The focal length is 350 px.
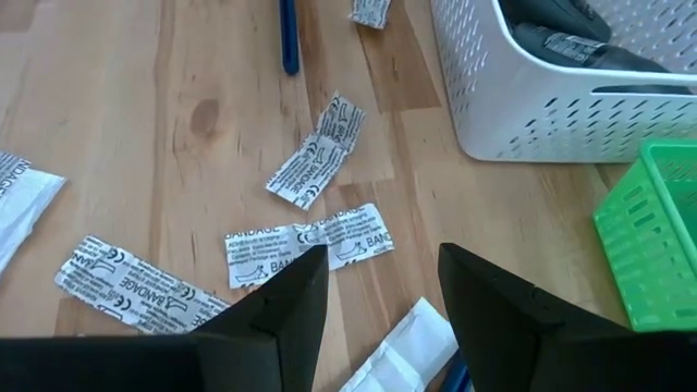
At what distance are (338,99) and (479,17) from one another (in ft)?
0.269

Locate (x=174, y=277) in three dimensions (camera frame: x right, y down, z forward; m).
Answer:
(-0.090, 0.041, 0.174)

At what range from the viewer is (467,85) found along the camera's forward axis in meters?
0.194

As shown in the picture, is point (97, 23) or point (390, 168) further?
point (97, 23)

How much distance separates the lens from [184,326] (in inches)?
6.37

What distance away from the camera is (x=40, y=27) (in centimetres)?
24.1

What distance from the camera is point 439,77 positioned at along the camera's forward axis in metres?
0.249

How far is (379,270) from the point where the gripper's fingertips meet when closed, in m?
0.078

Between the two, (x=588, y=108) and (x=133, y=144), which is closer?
(x=588, y=108)

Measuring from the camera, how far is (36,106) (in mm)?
213

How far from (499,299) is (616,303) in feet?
0.537

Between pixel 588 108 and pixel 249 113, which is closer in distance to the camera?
pixel 588 108

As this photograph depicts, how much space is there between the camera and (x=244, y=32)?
0.834 ft

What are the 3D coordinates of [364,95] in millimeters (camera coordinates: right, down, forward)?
(6, -67, 236)

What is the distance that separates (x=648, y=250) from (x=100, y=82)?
1.064 feet

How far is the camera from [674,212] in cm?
14.9

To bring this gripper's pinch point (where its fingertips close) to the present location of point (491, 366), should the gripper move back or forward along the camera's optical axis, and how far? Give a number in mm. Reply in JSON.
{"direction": "back", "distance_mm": 35}

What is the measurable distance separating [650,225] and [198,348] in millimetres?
199

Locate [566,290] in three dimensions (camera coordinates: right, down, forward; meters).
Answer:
(0.113, 0.051, 0.187)

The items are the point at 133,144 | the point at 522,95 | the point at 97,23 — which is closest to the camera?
the point at 522,95

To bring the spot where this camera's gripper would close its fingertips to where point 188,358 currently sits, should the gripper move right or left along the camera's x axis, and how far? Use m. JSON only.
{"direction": "left", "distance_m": 0.027}

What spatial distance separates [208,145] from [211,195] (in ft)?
0.112

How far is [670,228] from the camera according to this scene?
5.92 inches

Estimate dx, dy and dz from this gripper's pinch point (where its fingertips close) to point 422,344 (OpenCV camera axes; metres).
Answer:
(0.021, 0.052, 0.057)

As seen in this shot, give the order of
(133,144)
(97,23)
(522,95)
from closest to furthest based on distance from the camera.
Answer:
(522,95), (133,144), (97,23)

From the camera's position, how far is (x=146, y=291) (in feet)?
0.555

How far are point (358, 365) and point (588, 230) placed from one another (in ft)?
0.499
